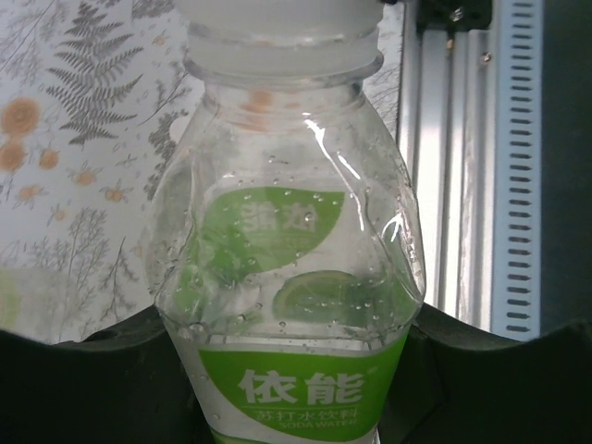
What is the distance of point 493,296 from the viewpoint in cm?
31.1

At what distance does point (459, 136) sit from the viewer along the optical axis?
335 millimetres

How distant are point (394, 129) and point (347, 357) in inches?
12.03

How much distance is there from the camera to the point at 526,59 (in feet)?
1.125

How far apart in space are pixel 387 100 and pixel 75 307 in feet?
1.139

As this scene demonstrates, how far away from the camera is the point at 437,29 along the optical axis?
352 millimetres

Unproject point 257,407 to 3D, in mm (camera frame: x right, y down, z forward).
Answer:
(-8, 40, 77)

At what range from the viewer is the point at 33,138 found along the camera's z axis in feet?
1.165

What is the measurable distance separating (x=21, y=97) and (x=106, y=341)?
408 mm

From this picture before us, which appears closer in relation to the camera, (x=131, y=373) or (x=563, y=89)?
(x=131, y=373)

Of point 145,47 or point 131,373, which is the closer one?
point 131,373

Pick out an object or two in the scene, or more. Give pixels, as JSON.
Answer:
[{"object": "green bottle", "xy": [296, 305]}]

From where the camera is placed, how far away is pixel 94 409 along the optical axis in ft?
0.170

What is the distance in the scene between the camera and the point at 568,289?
309 mm

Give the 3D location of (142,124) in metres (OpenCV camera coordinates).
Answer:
(-0.146, -0.096, 0.352)

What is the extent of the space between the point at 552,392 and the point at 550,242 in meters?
0.339

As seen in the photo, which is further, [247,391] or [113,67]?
[113,67]

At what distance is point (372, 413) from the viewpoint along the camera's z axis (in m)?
0.086
